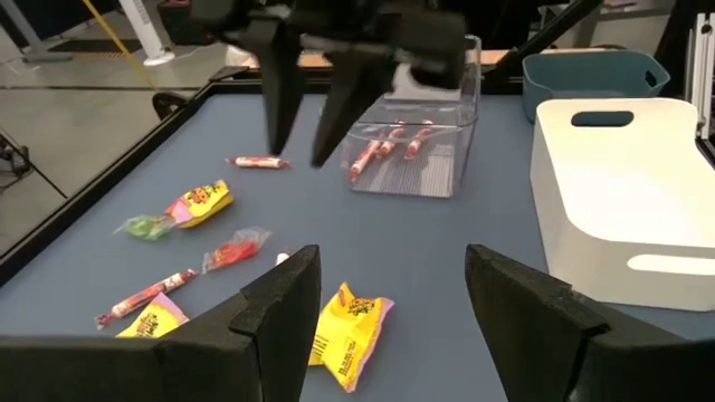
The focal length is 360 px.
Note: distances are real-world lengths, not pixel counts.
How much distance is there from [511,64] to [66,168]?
8.694 ft

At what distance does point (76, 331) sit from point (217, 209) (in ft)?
0.56

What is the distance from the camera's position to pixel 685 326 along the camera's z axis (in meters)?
0.27

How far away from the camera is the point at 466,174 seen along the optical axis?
0.43m

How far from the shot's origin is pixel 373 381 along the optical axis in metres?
0.27

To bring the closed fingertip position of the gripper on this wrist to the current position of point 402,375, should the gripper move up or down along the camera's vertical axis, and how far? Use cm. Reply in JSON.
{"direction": "down", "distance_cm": 10.7}

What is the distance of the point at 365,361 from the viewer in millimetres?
261

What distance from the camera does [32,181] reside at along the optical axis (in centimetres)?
208.6

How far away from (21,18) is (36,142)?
249.1 centimetres

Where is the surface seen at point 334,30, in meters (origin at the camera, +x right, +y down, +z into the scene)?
(-0.016, -0.110, 0.228)

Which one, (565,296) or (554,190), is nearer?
(565,296)

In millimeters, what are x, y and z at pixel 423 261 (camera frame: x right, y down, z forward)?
(60, 54, 341)

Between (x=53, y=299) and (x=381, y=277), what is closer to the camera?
(x=381, y=277)

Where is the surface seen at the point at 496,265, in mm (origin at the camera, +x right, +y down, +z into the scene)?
(33, 15, 88)

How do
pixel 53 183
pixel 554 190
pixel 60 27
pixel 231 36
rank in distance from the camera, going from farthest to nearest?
pixel 60 27
pixel 53 183
pixel 554 190
pixel 231 36

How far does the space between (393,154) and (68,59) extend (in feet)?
16.37

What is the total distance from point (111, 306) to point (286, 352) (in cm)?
35.7

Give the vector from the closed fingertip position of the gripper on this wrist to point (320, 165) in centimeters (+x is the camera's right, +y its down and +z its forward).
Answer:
(-3.8, -4.5, 13.8)

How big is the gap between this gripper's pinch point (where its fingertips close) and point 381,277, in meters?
0.23

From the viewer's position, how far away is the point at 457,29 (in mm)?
197

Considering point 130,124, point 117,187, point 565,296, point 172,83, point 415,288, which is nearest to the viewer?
point 565,296

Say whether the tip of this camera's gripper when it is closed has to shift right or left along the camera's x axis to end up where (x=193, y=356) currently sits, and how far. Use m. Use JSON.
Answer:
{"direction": "left", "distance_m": 0.029}

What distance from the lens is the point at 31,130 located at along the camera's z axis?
2713 mm

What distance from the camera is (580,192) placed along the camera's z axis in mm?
382

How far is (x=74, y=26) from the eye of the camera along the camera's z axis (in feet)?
14.38

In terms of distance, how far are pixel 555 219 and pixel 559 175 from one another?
0.115 ft

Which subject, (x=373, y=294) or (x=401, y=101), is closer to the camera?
(x=373, y=294)
